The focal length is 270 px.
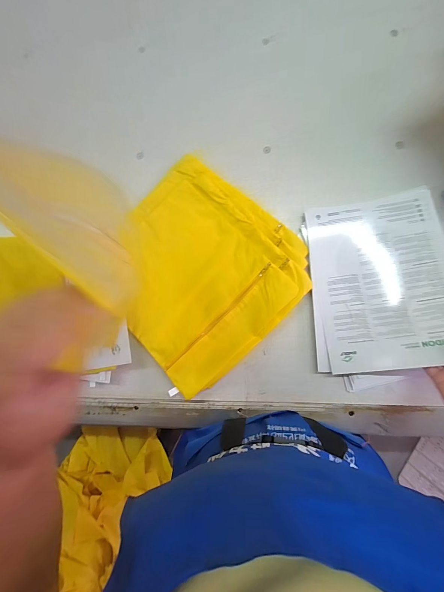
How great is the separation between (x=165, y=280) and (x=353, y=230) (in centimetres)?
34.4

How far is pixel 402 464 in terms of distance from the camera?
1.273 m

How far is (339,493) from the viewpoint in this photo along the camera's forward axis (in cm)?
18.4

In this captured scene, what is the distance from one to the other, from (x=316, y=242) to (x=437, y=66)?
41.0cm

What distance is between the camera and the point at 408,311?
431 mm

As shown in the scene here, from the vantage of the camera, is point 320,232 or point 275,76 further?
point 275,76

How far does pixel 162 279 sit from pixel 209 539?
1.253 feet

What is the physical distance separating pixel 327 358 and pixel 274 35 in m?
0.629

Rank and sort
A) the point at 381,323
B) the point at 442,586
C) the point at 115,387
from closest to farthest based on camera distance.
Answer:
1. the point at 442,586
2. the point at 381,323
3. the point at 115,387

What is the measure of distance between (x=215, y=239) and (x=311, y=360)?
27.5 centimetres

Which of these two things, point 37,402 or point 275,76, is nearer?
point 37,402

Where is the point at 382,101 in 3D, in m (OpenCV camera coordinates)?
(0.305, -0.371, 0.515)

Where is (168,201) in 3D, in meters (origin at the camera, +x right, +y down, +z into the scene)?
(-0.100, -0.175, 0.503)

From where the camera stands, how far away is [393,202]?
0.473 meters

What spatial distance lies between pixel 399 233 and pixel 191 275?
36.8cm

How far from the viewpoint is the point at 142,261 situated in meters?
0.491

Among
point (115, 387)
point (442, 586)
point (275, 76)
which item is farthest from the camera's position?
point (275, 76)

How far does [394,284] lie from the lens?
44.4cm

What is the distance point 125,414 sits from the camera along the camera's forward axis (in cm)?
48.3

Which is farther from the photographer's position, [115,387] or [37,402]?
[115,387]

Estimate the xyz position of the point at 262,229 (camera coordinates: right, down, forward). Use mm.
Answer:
(71, -116, 474)

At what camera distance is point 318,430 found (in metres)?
0.362

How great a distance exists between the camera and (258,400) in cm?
47.2
